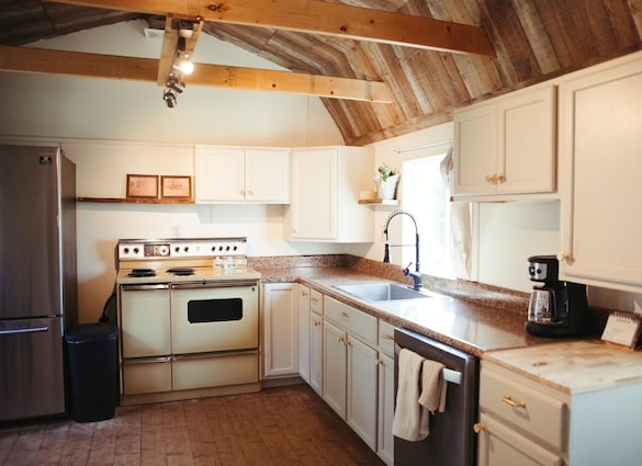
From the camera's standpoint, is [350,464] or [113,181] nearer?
[350,464]

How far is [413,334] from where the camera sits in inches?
99.4

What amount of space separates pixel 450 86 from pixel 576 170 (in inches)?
53.5

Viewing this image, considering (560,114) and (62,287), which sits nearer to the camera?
(560,114)

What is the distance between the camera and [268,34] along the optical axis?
14.1ft

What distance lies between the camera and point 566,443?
1.69 m

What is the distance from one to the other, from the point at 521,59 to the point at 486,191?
0.71 m

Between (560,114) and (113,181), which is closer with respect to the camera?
(560,114)

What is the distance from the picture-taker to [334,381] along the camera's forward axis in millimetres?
3652

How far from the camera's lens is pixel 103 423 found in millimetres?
3761

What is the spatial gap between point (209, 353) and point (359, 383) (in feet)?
5.03

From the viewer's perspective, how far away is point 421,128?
378 cm

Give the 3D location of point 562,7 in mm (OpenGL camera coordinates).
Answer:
(1063, 995, -2289)

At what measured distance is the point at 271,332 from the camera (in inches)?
175

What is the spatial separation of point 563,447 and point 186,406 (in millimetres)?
3090

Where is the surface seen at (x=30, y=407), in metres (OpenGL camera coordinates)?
(-2.03, -1.22, -3.66)

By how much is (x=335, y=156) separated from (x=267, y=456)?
2436 mm

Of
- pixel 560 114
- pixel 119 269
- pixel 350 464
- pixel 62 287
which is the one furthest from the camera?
pixel 119 269

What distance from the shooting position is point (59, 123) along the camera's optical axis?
14.5 ft

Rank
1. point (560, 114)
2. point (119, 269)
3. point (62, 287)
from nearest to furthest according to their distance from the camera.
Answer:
point (560, 114), point (62, 287), point (119, 269)

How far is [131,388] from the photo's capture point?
4.06 m

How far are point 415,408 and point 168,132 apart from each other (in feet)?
11.1

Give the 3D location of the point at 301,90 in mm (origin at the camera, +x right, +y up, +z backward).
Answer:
(-149, 1083, -3974)
